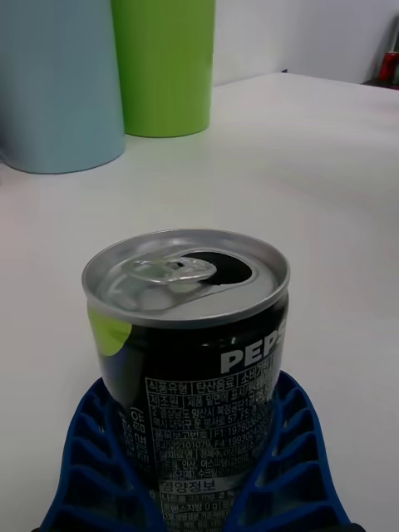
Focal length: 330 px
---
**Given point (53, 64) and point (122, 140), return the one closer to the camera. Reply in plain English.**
In this photo, of point (53, 64) and point (122, 140), the one closer to the camera is point (53, 64).

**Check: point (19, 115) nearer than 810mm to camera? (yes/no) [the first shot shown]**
Yes.

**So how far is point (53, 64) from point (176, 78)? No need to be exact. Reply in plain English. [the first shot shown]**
Taking depth into account, point (53, 64) and point (176, 78) are 164mm apart.

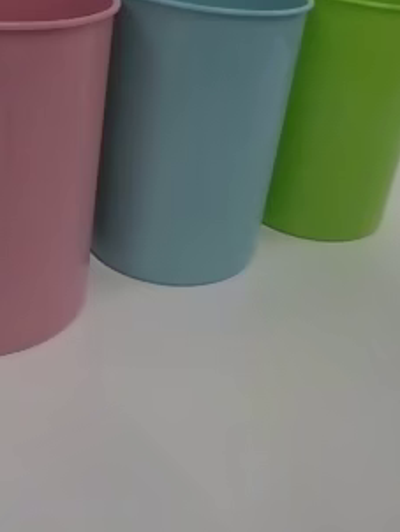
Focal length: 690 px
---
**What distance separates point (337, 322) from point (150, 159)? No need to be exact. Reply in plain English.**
The Euclidean distance from point (337, 322) to point (150, 159) measures 191mm.

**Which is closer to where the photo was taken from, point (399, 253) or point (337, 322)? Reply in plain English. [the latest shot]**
Of point (337, 322) and point (399, 253), the one nearer the lens is point (337, 322).

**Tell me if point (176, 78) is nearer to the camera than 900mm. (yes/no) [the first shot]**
Yes.

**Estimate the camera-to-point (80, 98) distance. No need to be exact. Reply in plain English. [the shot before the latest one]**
The camera sees point (80, 98) at a depth of 333mm.

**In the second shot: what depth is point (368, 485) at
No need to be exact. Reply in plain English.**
The distance from the camera to point (368, 485) is 415mm.

